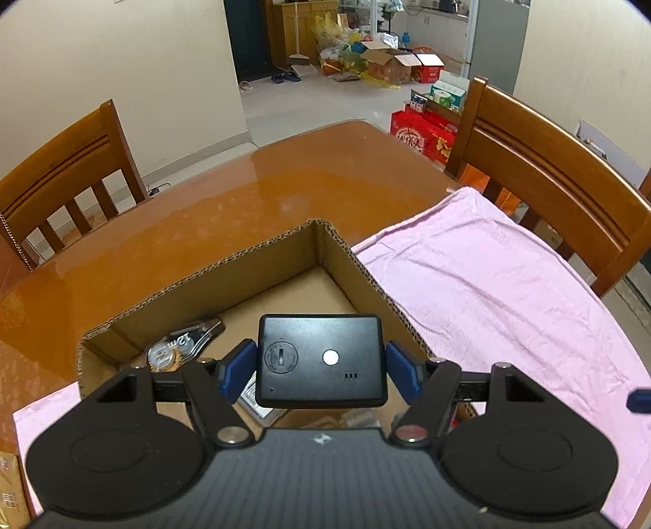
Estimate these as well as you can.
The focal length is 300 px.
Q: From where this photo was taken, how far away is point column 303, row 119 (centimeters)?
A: The depth is 211.6 centimeters.
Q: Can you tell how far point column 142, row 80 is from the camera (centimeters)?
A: Maybe 123.8 centimeters.
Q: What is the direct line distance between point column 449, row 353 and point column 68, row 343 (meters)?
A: 0.433 meters
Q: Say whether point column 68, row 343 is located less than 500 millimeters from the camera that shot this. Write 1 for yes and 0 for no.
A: 1
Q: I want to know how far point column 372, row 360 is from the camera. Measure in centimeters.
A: 13.9 centimeters, roughly.
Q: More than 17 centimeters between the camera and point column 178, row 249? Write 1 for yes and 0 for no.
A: 1
